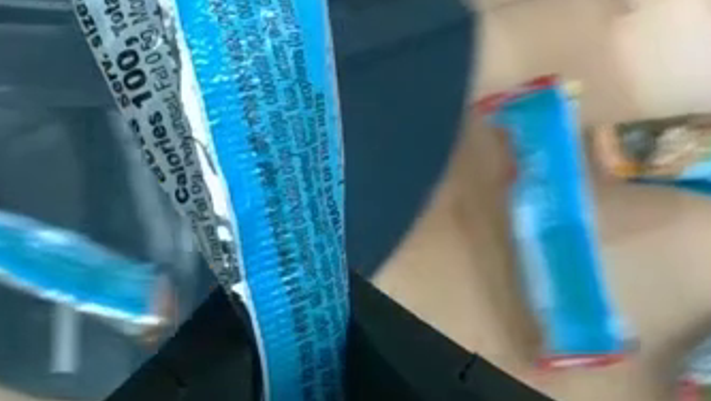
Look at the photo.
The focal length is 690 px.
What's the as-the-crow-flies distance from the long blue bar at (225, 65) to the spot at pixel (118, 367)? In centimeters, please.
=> 28 cm
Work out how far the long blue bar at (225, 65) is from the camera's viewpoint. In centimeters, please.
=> 7 cm
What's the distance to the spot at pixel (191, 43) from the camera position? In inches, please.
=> 3 in
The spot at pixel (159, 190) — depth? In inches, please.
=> 13 in
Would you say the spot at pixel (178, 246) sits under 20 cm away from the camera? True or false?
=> false
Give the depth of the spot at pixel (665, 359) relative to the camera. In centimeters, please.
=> 33 cm
